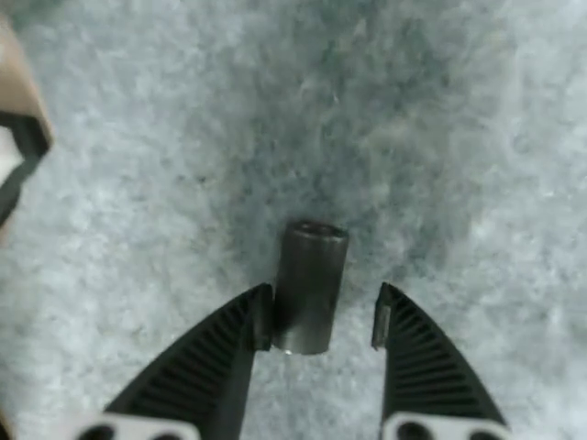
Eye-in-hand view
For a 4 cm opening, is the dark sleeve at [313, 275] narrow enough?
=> yes
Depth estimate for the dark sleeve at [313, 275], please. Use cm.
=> The camera is 11 cm from the dark sleeve at [313, 275].
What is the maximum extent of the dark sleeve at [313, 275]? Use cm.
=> It's about 4 cm long.
